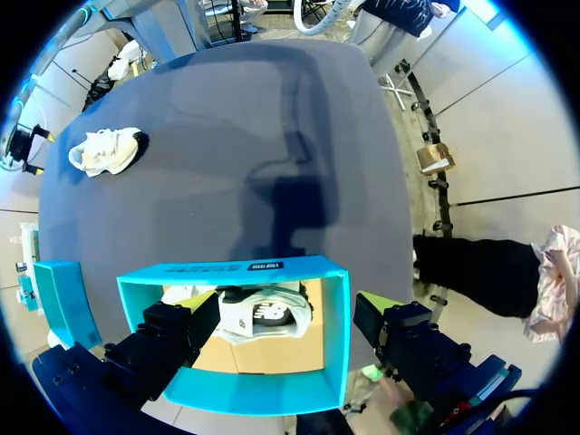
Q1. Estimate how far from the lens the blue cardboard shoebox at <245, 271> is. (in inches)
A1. Around 10.8in.

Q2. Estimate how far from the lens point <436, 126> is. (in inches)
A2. Around 46.5in.

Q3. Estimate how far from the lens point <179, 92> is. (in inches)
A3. Around 14.6in.

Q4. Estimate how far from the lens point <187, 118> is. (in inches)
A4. Around 14.6in.

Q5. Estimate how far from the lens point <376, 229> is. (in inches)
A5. Around 15.3in.

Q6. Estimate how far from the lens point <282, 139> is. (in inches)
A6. Around 15.1in.

